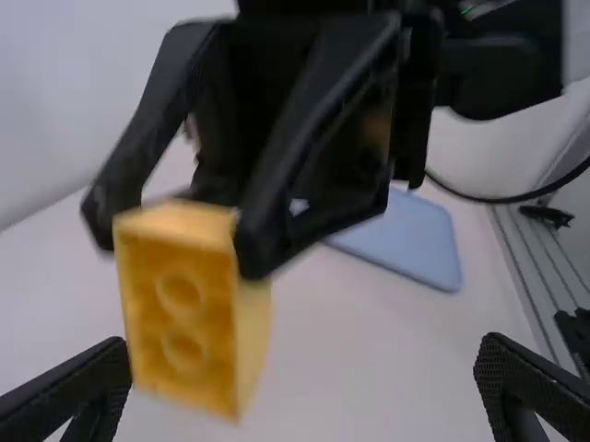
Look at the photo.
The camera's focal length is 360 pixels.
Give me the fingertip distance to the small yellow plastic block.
Around 3.6 centimetres, I'd say.
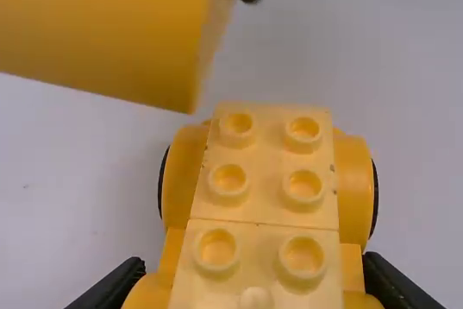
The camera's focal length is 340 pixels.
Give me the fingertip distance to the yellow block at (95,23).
Around 7.5 centimetres, I'd say.
